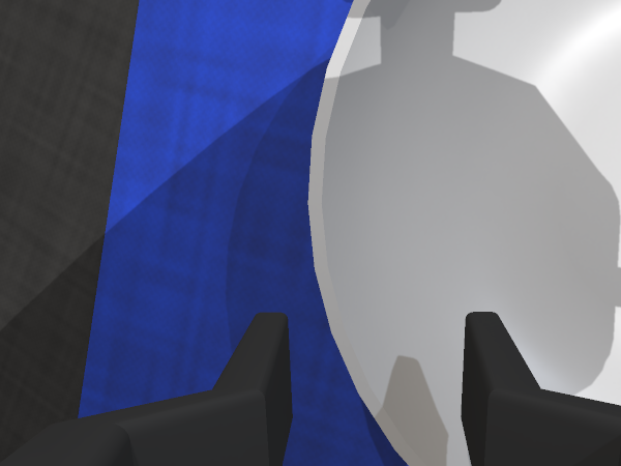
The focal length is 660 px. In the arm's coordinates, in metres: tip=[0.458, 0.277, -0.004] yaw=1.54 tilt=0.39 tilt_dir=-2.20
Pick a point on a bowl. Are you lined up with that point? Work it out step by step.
Bowl: at (579, 212)
Spot straight below the gripper: (413, 337)
Gap right in the picture: about 0.034 m
Gap up in the picture: about 0.027 m
Picture right, in the arm's axes = (cos(yaw), sin(yaw)) = (cos(1.54), sin(1.54)) = (0.031, 1.000)
Picture up, in the arm's axes = (-sin(yaw), cos(yaw)) = (-1.000, 0.031)
Move = gap right * picture right + gap up * picture up = 0.034 * (0.031, 1.000) + 0.027 * (-1.000, 0.031) = (-0.026, 0.035) m
New position = tip + move = (0.458, 0.277) + (-0.026, 0.035) = (0.432, 0.312) m
Distance to move = sqrt((-0.026)^2 + 0.035^2) = 0.044 m
Lined up (within 0.02 m)? 0.044 >= 0.02, so no
